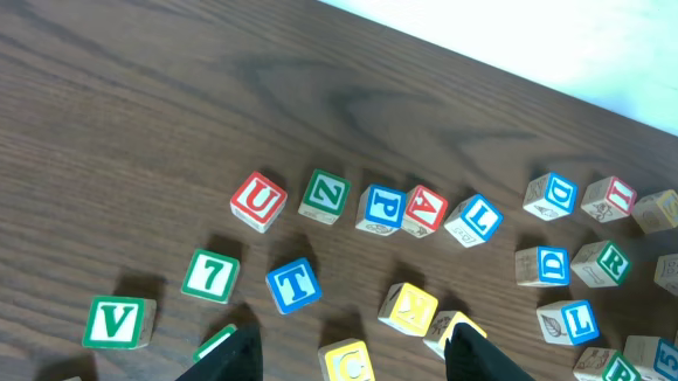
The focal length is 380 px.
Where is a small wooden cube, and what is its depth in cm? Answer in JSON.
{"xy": [343, 357], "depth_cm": 25.7}
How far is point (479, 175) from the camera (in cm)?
36.0
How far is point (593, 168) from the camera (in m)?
0.398
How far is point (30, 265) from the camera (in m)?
0.252
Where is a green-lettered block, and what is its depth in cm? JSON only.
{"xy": [122, 316], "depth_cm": 23.2}
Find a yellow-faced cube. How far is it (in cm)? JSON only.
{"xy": [410, 304], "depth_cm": 27.8}
